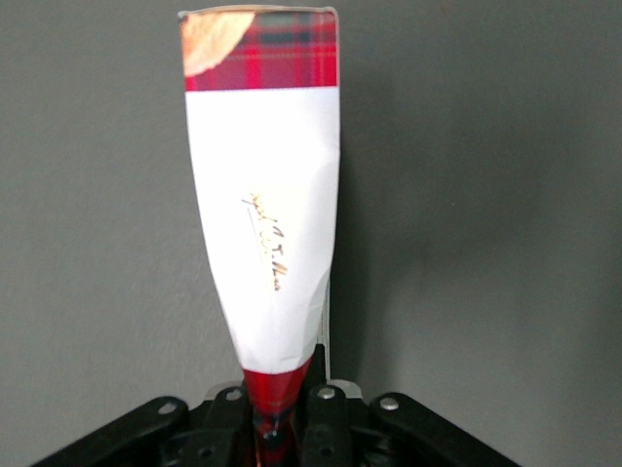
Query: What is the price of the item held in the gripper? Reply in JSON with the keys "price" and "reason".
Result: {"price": null, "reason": "The photo doesn't show what the item costs."}
Query: How much distance lies between the point at (265, 287) and the carton located at (267, 224), point to point? Answer in a sentence.
Result: The point at (265, 287) and the carton located at (267, 224) sit about 17 millimeters from each other.
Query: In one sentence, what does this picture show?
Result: A black robotic gripper holds a white package with a red plaid end and gold script lettering, against a plain grey surface.
